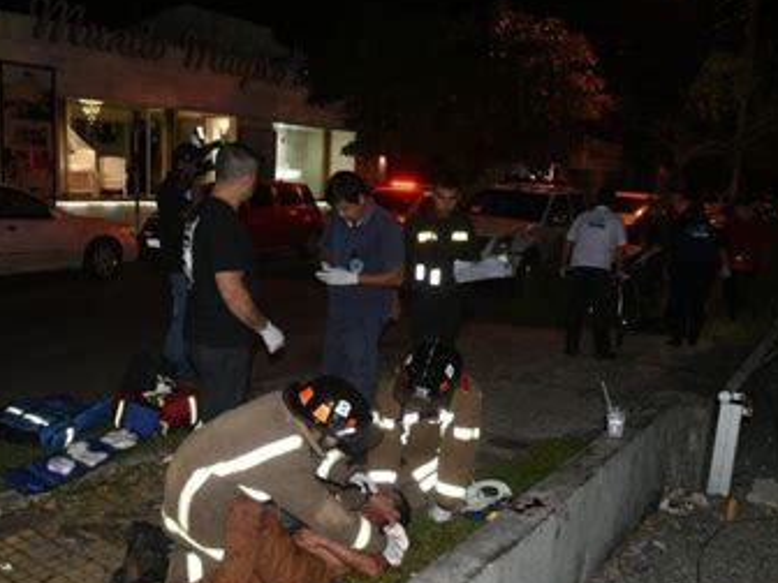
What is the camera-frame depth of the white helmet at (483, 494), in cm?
480.9
